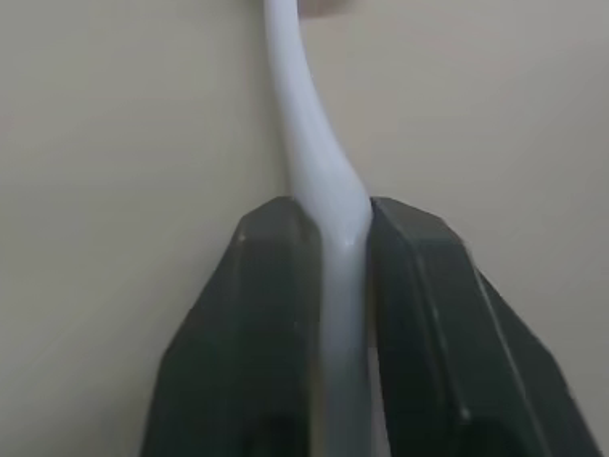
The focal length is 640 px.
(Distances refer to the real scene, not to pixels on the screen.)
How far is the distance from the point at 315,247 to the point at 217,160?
0.095 feet

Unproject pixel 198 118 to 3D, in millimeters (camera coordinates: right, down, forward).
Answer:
(-18, -18, 105)

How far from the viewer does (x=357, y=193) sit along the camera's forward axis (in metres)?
0.09

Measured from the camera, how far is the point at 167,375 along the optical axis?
2.52 inches

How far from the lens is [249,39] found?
0.11 metres

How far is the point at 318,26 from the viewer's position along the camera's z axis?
4.38 inches

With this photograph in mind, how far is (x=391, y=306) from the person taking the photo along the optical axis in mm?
74

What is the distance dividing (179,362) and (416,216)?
36mm

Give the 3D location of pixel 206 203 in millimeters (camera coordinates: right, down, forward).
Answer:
(-16, -4, 101)

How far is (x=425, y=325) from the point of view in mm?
65

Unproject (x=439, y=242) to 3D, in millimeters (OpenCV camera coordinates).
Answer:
(16, 1, 74)

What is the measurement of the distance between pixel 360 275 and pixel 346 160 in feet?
0.07

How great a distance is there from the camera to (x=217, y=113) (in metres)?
0.10

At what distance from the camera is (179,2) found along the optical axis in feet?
0.36

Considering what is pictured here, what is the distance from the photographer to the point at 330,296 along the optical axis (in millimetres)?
86

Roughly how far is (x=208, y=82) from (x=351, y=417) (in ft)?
0.19

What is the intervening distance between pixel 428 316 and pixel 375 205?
27 millimetres

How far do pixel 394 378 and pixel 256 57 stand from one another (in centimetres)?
6.1
